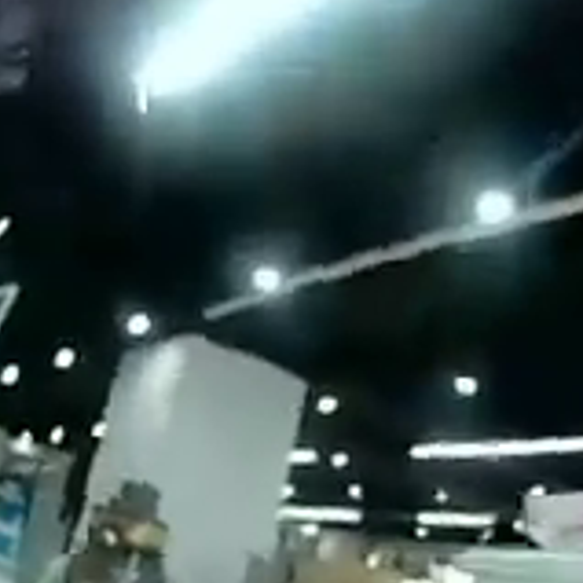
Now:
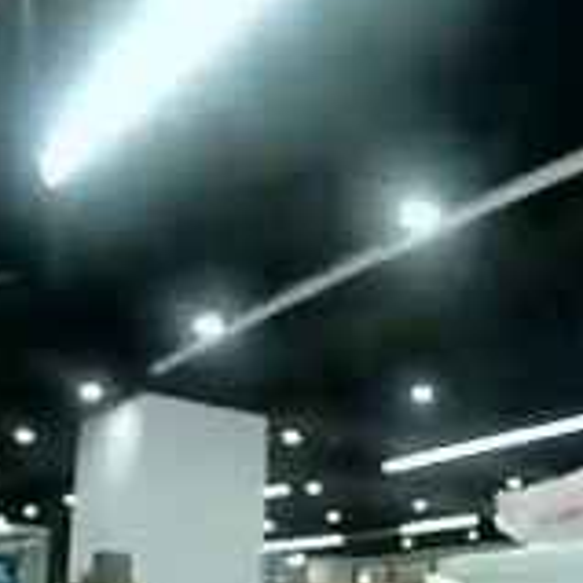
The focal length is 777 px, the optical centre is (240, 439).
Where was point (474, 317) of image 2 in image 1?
[529, 318]
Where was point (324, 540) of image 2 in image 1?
[341, 514]
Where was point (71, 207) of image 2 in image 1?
[154, 135]
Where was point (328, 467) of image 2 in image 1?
[357, 441]
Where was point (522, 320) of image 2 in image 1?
[575, 331]
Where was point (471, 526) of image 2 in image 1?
[487, 525]
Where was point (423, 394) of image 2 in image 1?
[466, 385]
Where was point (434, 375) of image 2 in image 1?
[480, 369]
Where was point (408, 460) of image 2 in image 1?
[437, 448]
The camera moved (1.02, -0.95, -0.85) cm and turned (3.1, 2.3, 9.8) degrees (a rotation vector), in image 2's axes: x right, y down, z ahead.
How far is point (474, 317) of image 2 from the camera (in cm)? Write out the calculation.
Match in image 1: (529, 318)
Lens distortion: too large to triangulate
Depth ≈ 439.6 cm
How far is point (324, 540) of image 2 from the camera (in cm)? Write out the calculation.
Match in image 1: (341, 514)
Lens distortion: small
With the camera's turn undone = (341, 514) rotated by (-3.1, -2.3, -9.8) degrees = (325, 540)
Disparity in x = 325 − 324 = 1 px, too small to triangulate
Depth ≈ 565.8 cm
